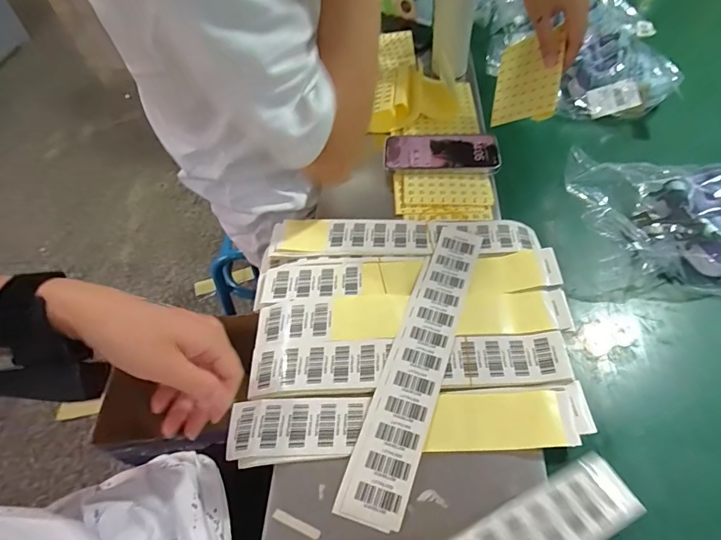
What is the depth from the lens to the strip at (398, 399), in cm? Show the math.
Edge pixels: (462, 232), (364, 524)
Real size across the view ≈ 31.5 cm
Size in the image = √((462 - 364)² + (524 - 232)²) = 308 px
Focal length ≈ 400 px
Distance from the camera = focal length · real size / size in the image = 400 · 31.5 / 308 = 40.9 cm
